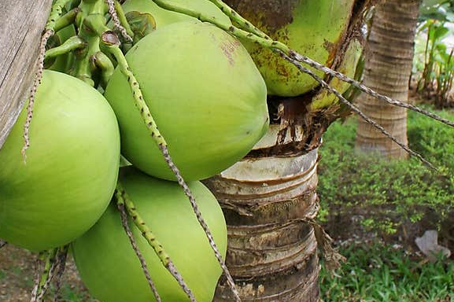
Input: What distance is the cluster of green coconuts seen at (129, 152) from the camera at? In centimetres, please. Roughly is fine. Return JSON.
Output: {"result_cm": 133}
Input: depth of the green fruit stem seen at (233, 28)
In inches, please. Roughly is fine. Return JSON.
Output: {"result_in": 53}
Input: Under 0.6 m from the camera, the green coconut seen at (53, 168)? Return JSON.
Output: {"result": false}
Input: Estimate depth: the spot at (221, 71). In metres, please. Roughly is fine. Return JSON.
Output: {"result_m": 1.32}
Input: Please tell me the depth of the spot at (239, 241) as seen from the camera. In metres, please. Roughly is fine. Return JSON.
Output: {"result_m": 1.89}
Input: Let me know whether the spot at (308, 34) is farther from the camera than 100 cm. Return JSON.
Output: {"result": true}
